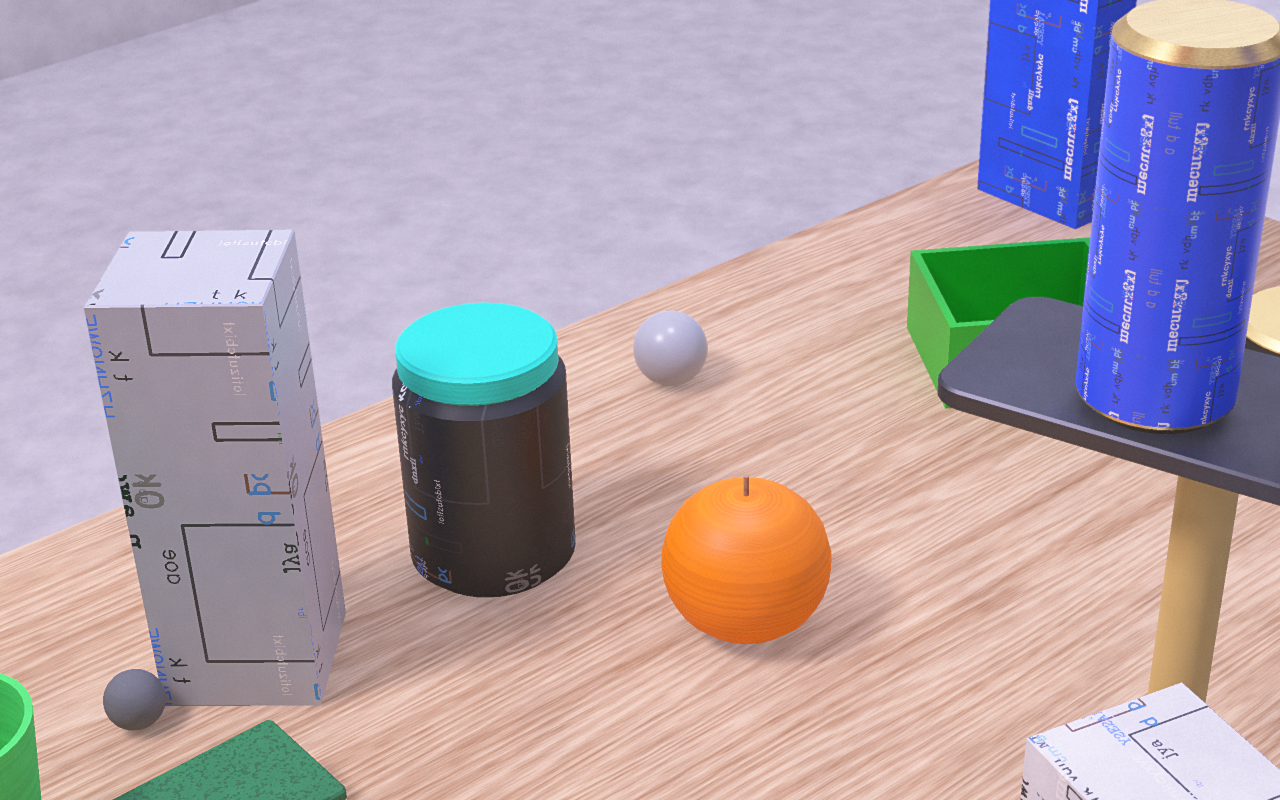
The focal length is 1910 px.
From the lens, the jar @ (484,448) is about 874 mm away.
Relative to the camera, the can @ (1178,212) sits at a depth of 586 mm.
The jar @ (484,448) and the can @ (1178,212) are 382 mm apart.
